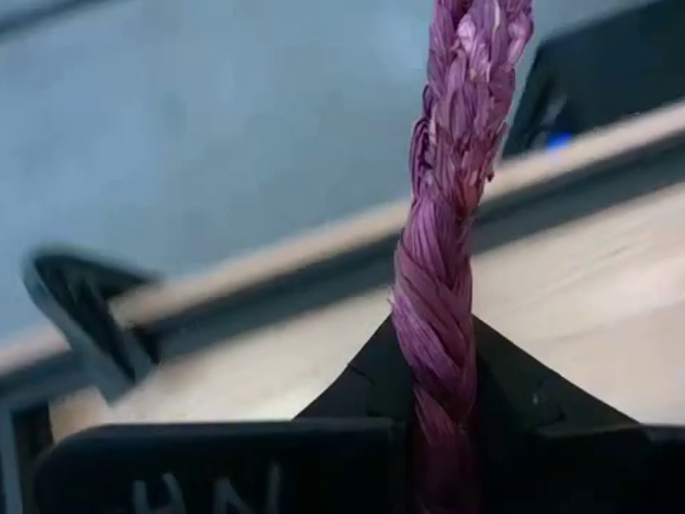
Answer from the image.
1. What's the spatial distance between pixel (464, 62) and pixel (271, 407), in inches? Digits only.
7.0
2. What's the spatial distance between pixel (557, 239) and pixel (517, 240), in inches? Digits only.
0.7
3. What's the spatial distance between pixel (190, 400) and pixel (674, 419), in inches? Digits only.
8.3
